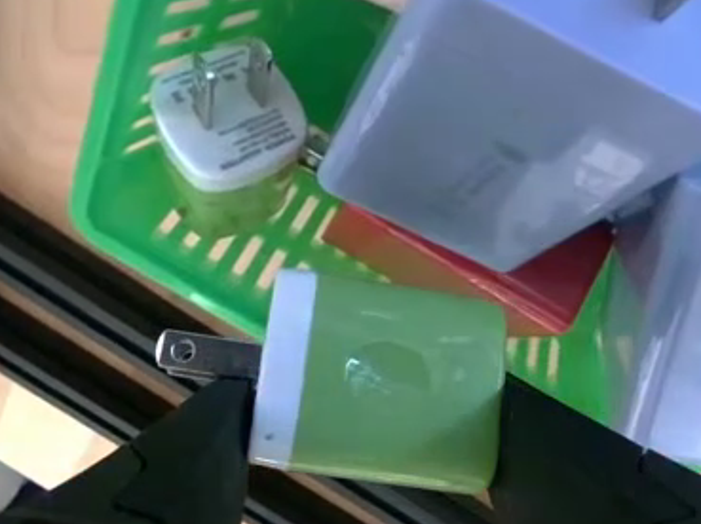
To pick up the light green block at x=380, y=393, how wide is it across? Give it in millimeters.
About 37 millimeters
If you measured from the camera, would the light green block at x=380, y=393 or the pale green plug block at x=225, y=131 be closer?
The light green block
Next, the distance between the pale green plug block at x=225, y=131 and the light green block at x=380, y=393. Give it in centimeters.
About 7 centimeters
